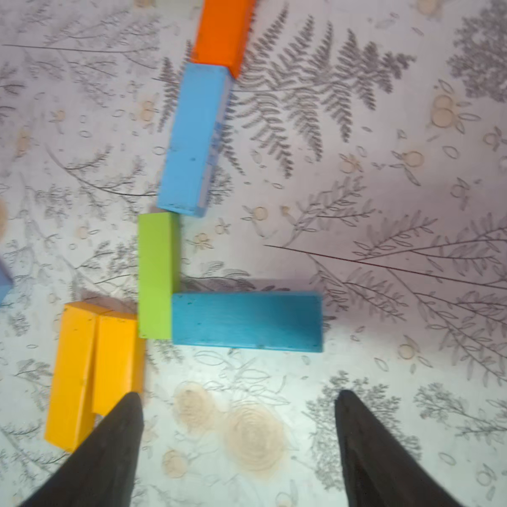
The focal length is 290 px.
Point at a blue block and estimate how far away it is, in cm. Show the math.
Pixel: (276, 321)
Endpoints: (172, 318), (321, 322)
Span in pixels = sqrt((321 - 172)**2 + (322 - 318)**2) = 149 px
True span ~ 8.8 cm
Distance = focal length * true span / span in pixels = 290 * 8.8 / 149 = 17.1 cm
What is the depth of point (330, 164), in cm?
16.7
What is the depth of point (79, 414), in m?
0.192
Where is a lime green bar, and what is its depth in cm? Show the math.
Pixel: (158, 226)
Endpoints: (138, 276), (179, 276)
Span in pixels = 179 - 138 = 41 px
True span ~ 2.7 cm
Distance = focal length * true span / span in pixels = 290 * 2.7 / 41 = 19.1 cm
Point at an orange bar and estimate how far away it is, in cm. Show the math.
Pixel: (223, 43)
Endpoints: (199, 28), (246, 39)
Span in pixels = sqrt((246 - 199)**2 + (39 - 28)**2) = 48 px
True span ~ 3.0 cm
Distance = focal length * true span / span in pixels = 290 * 3.0 / 48 = 18.1 cm
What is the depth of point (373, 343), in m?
0.158
